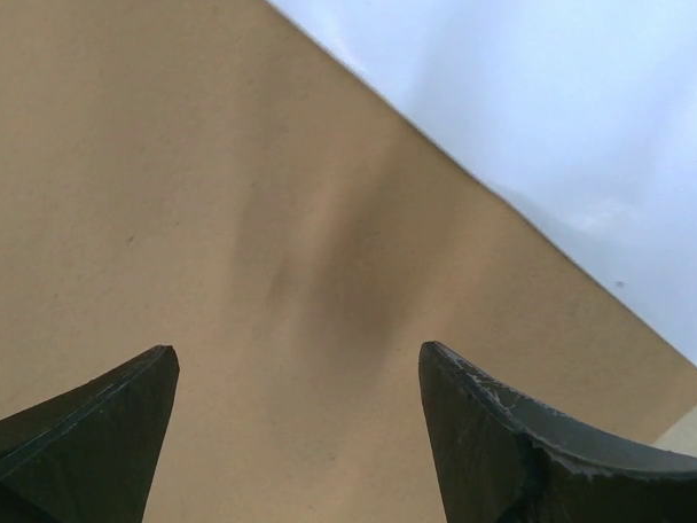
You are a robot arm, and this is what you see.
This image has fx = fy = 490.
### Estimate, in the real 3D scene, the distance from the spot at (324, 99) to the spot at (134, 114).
Approx. 2.8 inches

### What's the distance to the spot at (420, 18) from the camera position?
Approx. 6.1 inches

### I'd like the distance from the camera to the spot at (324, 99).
Approx. 6.5 inches

